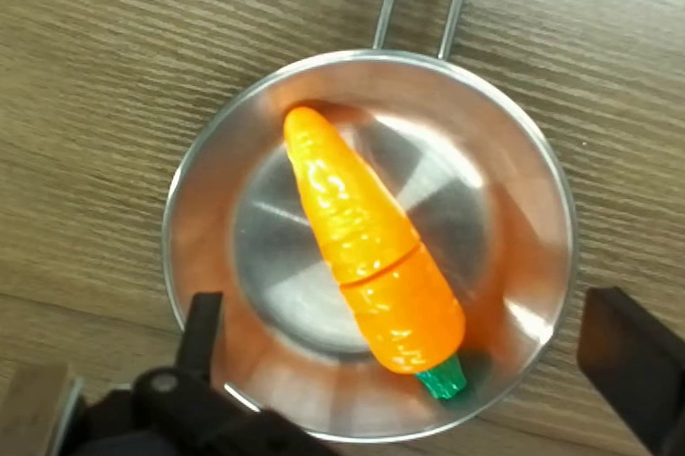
<question>Splitting the image down the middle, would the right piece hold more or less of the pan near column 526, row 218 than the left piece?</question>
<answer>more</answer>
<question>Does the part of the pan near column 526, row 218 lie within pixel columns 0 to width / 2?</question>
<answer>no</answer>
